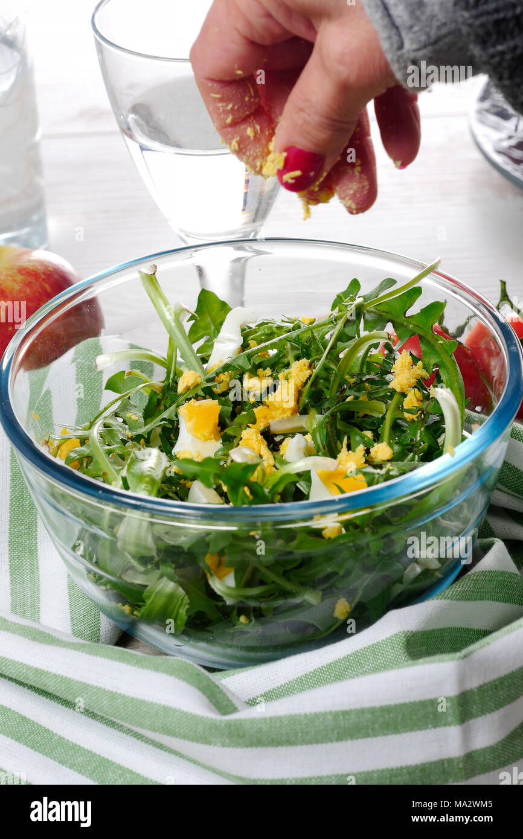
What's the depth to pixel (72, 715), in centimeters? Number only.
49.7

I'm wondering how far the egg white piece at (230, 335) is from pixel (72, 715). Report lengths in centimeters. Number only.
17.2

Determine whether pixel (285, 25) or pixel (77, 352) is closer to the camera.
pixel (285, 25)

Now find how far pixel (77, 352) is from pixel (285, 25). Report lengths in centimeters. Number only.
19.5

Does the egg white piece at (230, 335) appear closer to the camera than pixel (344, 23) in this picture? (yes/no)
No

